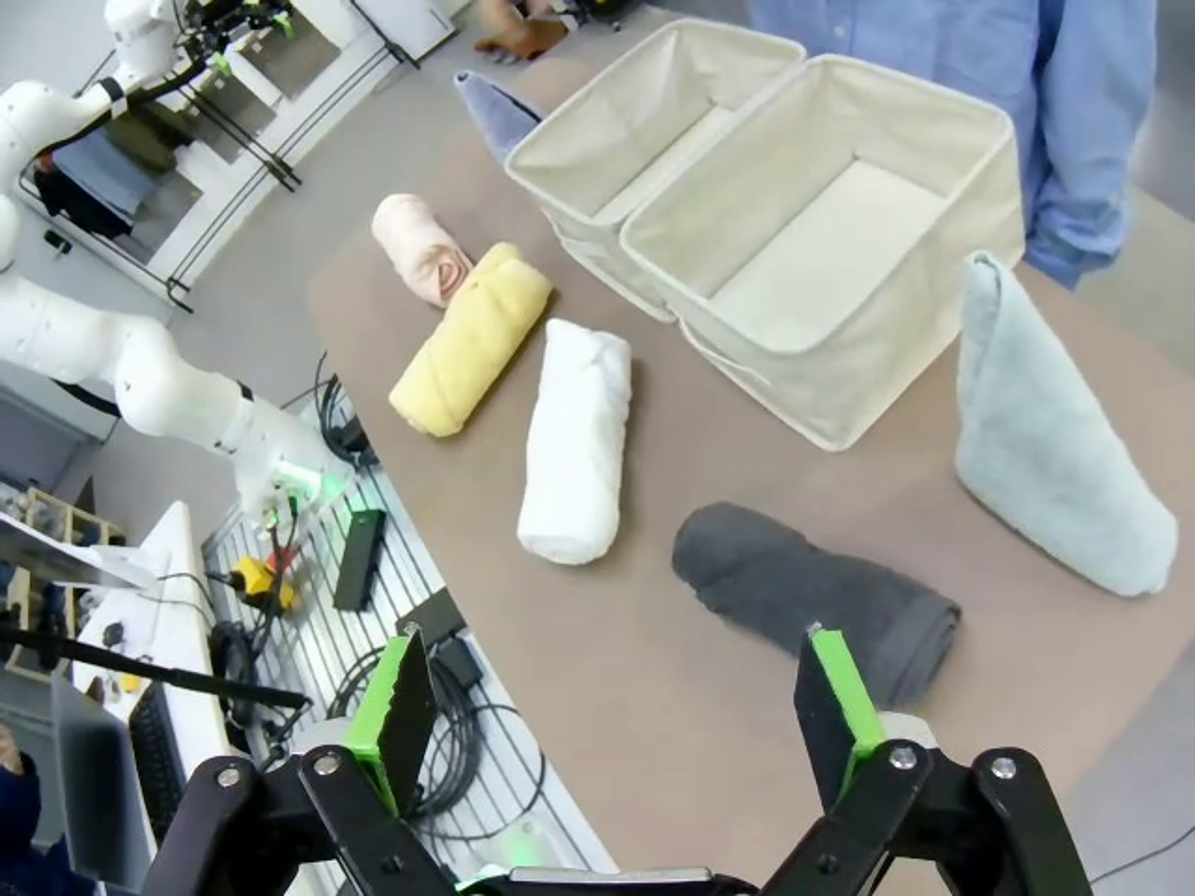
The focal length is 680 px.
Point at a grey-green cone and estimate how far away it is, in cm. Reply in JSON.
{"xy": [1048, 437], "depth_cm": 33.8}
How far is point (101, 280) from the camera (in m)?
3.493
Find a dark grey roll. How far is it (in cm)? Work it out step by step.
Position in the image: (815, 598)
Edge pixels: (782, 648), (836, 552)
Size in the image = √((836 - 782)² + (648 - 552)²) = 110 px
Physical size ≈ 7.3 cm
Distance = focal length × physical size / size in the image = 680 × 7.3 / 110 = 45.1 cm
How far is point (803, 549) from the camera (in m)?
0.441
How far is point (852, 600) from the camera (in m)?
0.402
